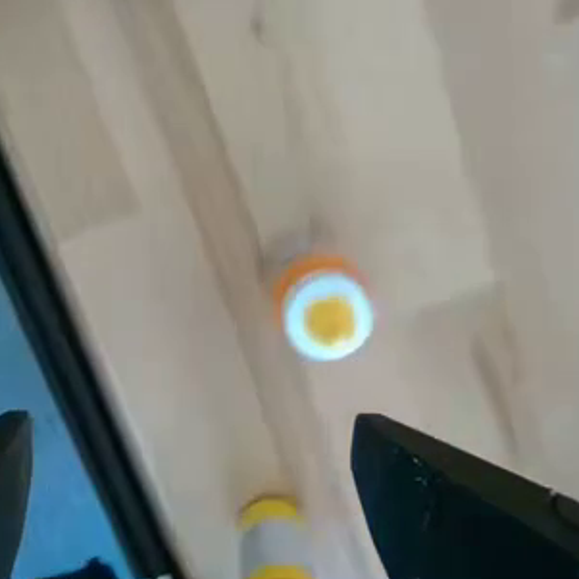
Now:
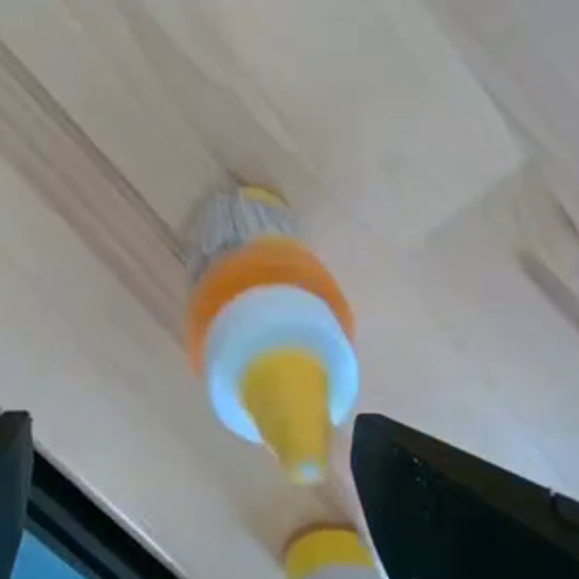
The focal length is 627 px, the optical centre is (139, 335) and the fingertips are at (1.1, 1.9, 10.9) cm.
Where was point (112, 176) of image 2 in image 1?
[237, 196]
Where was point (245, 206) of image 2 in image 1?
[313, 246]
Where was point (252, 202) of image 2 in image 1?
[318, 246]
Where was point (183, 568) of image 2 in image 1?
[168, 507]
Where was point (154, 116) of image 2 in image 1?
[279, 168]
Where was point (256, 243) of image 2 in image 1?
[312, 269]
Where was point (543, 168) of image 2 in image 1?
[505, 291]
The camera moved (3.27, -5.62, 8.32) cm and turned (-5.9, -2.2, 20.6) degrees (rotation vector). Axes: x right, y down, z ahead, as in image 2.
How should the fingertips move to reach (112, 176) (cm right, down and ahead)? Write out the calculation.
Same point in image 1: (237, 196)
Lens distortion: small
Without the rotation = (237, 196) rotated by (5.9, 2.2, -20.6) degrees = (196, 96)
Disparity in x = 196 − 112 = 84 px
Pixels from centre = 196 − 139 = 57 px
Depth = (focal length × move right − pixels from centre × move ahead) / disparity = (627 × 3.27 − 57 × 8.32) / 84 = (2050.29 − 474.24) / 84 = 1576.05 / 84 = 18.8 cm
Right of the camera = (x − centre x) × depth / focal length = (112 − 139) × 18.8 / 627 = -0.8 cm
Down from the camera = (y − centre y) × depth / focal length = (176 − 335) × 18.8 / 627 = -4.8 cm
Offset = (right, down, depth) − fingertips = (-0.8, -4.8, 18.8) − (1.1, 1.9, 10.9) = (-1.9, -6.7, 7.9) cm
Between the fingers? no
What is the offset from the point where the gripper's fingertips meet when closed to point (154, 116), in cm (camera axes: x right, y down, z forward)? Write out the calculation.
Same point in image 1: (279, 168)
Lens distortion: small
Without the rotation = (279, 168) rotated by (5.9, 2.2, -20.6) degrees = (227, 51)
Disparity in x = 227 − 154 = 73 px
Pixels from centre = 227 − 139 = 88 px
Depth = (focal length × move right − pixels from centre × move ahead) / disparity = (627 × 3.27 − 88 × 8.32) / 73 = (2050.29 − 732.16) / 73 = 1318.13 / 73 = 18.1 cm
Right of the camera = (x − centre x) × depth / focal length = (154 − 139) × 18.1 / 627 = 0.4 cm
Down from the camera = (y − centre y) × depth / focal length = (116 − 335) × 18.1 / 627 = -6.3 cm
Offset = (right, down, depth) − fingertips = (0.4, -6.3, 18.1) − (1.1, 1.9, 10.9) = (-0.7, -8.2, 7.2) cm
Between the fingers? no
